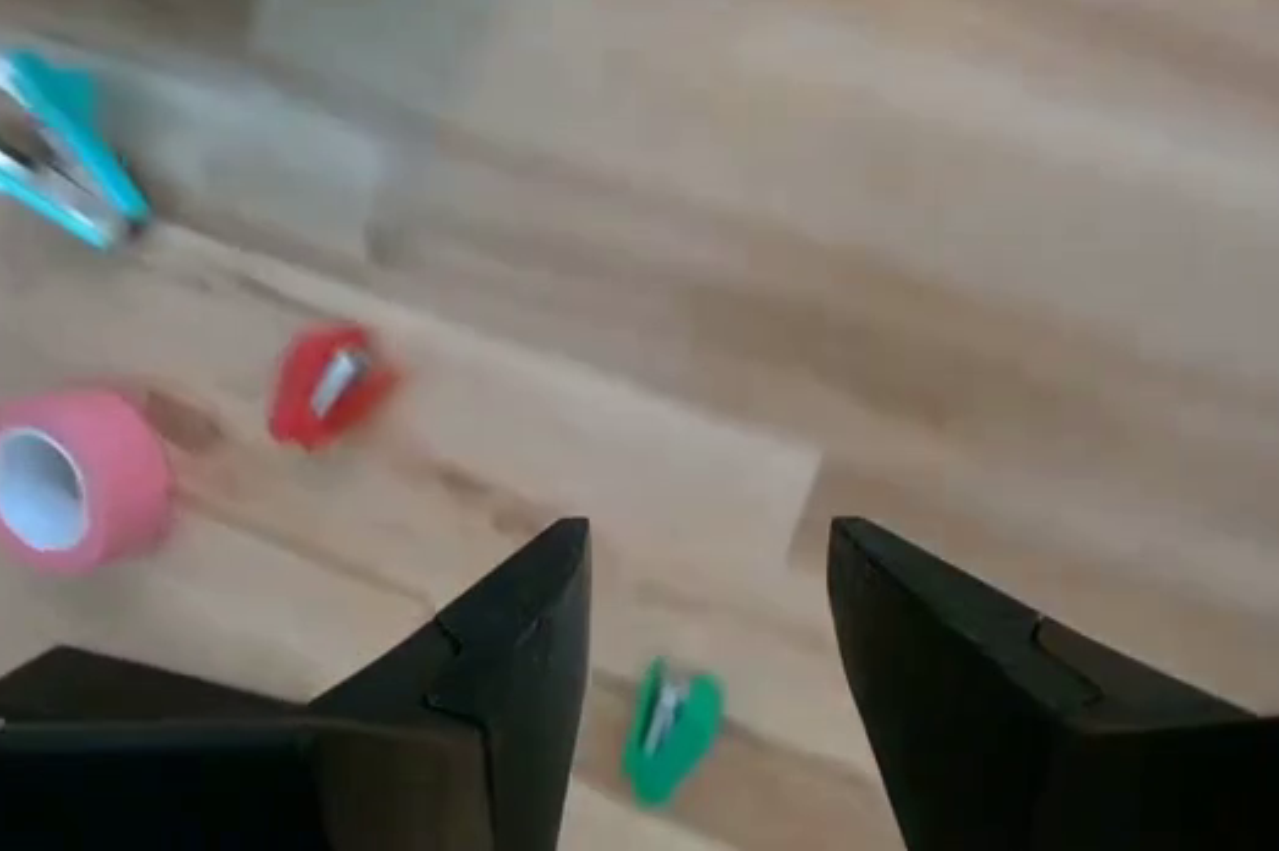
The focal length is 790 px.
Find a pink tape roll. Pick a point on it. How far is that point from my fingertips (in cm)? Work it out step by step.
Where the fingertips would meet: pixel (722, 546), depth ≈ 10.9 cm
Pink tape roll: pixel (72, 475), depth ≈ 26.9 cm
Forward = object depth − fingertip depth = 26.9 − 10.9 = 16.0 cm
Right of the fingertips ≈ -20.8 cm
Down from the fingertips ≈ 0.4 cm
Total distance = √(forward² + right² + down²) = √(16.0² + (-20.8)² + 0.4²) = 26.2 cm
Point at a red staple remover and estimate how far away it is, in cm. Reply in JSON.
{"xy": [326, 387], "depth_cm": 23.7}
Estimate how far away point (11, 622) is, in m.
0.323
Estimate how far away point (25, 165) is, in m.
0.246
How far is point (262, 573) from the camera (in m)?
0.279
